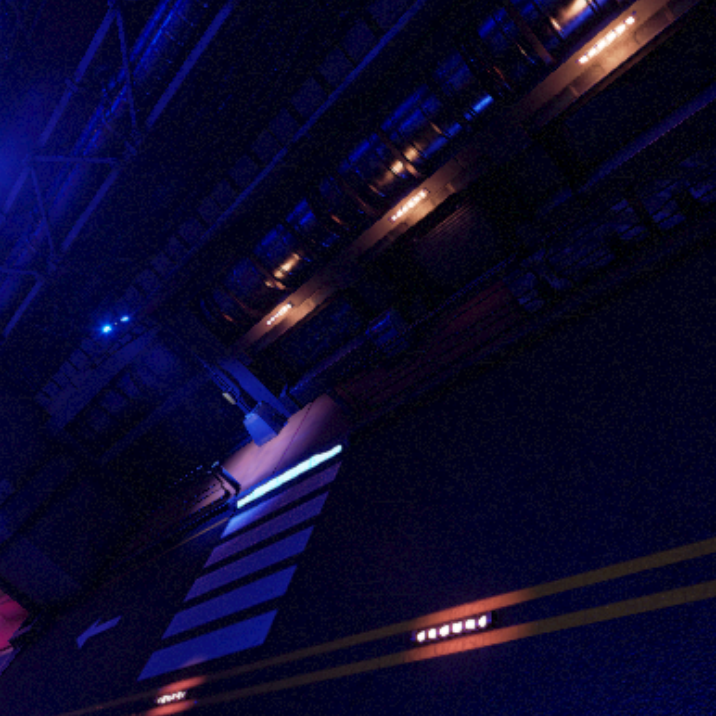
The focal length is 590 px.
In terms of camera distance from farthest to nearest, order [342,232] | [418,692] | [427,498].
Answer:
[342,232], [427,498], [418,692]

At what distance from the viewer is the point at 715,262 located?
9.76 metres

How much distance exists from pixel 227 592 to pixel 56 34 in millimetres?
21761

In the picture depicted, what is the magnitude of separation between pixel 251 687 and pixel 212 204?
40.5 feet

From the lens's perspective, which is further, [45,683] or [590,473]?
[45,683]

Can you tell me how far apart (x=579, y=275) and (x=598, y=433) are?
4.57m

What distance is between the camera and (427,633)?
7.30 meters

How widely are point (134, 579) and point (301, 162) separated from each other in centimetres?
1398

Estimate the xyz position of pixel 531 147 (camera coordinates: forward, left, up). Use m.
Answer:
(14.35, -3.82, 4.70)

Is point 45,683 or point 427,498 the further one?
point 45,683

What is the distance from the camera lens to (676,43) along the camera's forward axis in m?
13.1

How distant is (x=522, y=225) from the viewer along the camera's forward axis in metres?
15.1

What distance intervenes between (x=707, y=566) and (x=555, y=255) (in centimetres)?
744

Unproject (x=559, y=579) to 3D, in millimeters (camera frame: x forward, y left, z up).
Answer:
(6720, -2200, -2490)

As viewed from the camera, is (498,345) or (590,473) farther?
(498,345)

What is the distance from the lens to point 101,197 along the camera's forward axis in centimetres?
1567

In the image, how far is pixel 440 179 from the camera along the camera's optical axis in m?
14.6

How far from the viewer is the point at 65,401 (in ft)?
73.3

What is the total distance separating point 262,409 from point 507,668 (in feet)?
45.9

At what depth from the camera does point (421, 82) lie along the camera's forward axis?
1426 centimetres

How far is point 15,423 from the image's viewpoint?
2312cm

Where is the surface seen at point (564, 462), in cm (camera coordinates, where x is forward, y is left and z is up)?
(831, -275, -146)

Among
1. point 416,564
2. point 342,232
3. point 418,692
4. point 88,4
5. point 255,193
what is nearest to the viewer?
point 418,692
